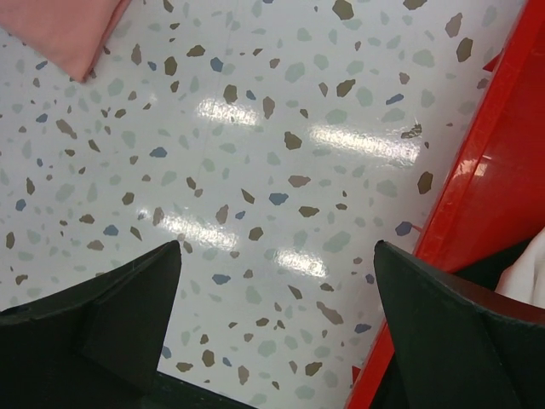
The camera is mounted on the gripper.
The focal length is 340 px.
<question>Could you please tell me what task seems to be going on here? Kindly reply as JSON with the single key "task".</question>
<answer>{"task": "handling or sorting pieces of cloth"}</answer>
<question>my fingertips and the salmon-pink t-shirt seen at (69,29), less than 16 cm apart? (yes/no)</question>
<answer>No</answer>
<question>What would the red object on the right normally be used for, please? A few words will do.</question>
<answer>Holding or carrying items</answer>
<question>How far should you strafe to line up with the red tray seen at (477,188)? Round it.</question>
<answer>17 cm right</answer>
<question>What forward distance along the tool axis separates the fingertips from the red tray seen at (477,188)? Round it.</question>
<answer>About 12 cm</answer>
<question>Determine the left-right offset of the white t-shirt seen at (532,273) from the fingertips. Round it.</question>
<answer>19 cm right</answer>
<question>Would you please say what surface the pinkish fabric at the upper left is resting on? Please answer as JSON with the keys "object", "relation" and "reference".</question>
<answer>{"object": "pinkish fabric", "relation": "on", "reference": "white speckled surface"}</answer>
